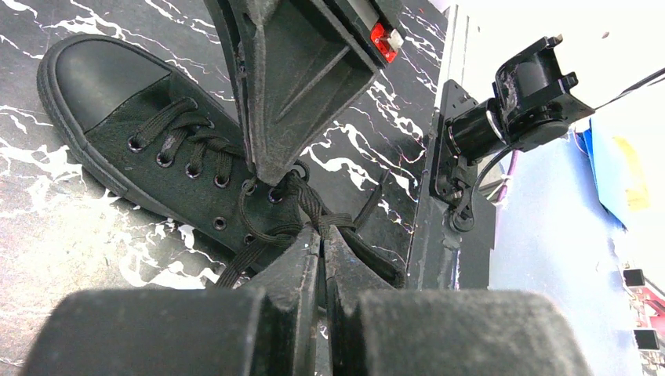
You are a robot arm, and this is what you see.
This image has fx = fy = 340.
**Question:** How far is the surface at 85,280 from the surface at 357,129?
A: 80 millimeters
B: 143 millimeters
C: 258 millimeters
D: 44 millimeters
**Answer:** C

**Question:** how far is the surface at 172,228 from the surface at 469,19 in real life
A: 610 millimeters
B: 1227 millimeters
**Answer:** A

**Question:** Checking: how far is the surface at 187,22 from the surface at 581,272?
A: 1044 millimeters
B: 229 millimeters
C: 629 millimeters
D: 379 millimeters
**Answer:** C

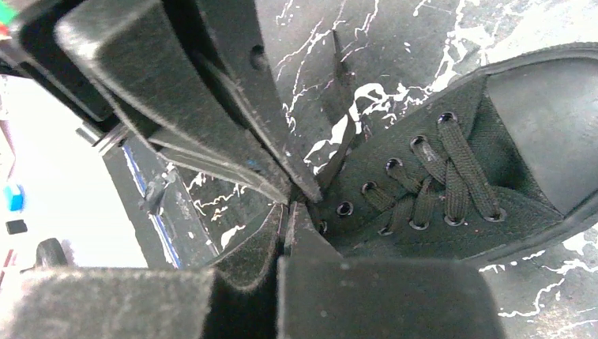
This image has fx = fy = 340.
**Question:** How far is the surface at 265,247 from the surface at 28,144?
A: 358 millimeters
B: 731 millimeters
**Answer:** B

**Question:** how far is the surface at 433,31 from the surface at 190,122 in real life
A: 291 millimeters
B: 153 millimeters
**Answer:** B

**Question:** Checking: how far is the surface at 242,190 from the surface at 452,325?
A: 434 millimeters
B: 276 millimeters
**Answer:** B

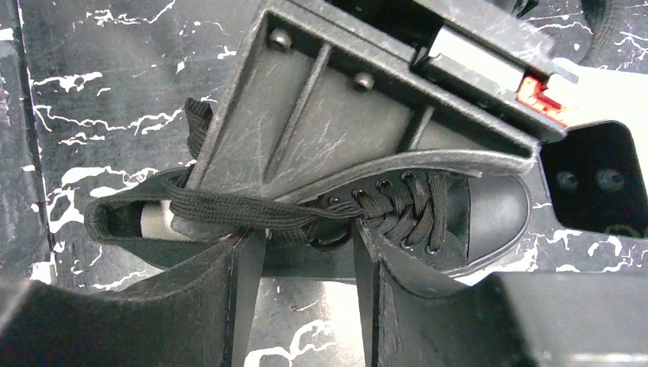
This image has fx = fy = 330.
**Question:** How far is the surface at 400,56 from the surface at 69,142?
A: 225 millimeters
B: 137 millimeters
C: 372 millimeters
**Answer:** A

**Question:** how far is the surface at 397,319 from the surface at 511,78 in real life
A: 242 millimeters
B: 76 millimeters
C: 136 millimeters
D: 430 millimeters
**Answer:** B

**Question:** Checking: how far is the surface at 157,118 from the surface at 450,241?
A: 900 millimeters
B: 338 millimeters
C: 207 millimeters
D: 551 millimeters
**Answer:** C

